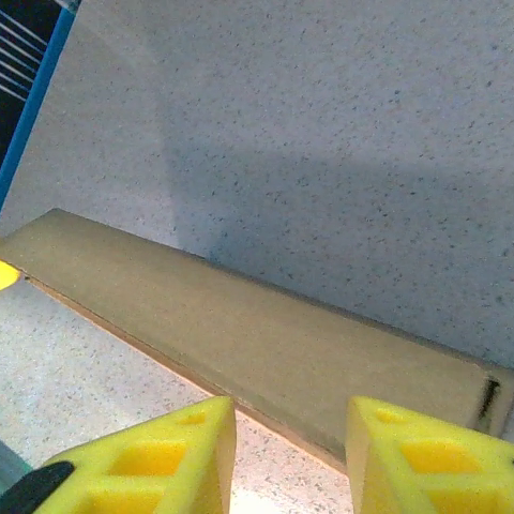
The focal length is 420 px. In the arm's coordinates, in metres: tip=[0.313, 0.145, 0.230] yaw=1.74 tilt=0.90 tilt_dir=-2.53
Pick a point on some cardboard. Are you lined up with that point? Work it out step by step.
Cardboard: pixel (292, 356)
Where the gripper would land if lowered vertically: (450, 406)
Offset right in the image ≈ -0.023 m
Offset up in the image ≈ 0.018 m
Image right, in the arm's axes = (cos(yaw), sin(yaw)) = (cos(1.74), sin(1.74)) = (-0.168, 0.986)
Image up, in the arm's axes = (-sin(yaw), cos(yaw)) = (-0.986, -0.168)
Move = offset right × image right + offset up × image up = -0.023 × (-0.168, 0.986) + 0.018 × (-0.986, -0.168) = (-0.014, -0.026) m
Goal = tip + move = (0.313, 0.145) + (-0.014, -0.026) = (0.299, 0.119) m
Length of the move = √((-0.014)² + (-0.026)²) = 0.030 m
Lined up (within 0.02 m)? 0.030 ≥ 0.02, so no
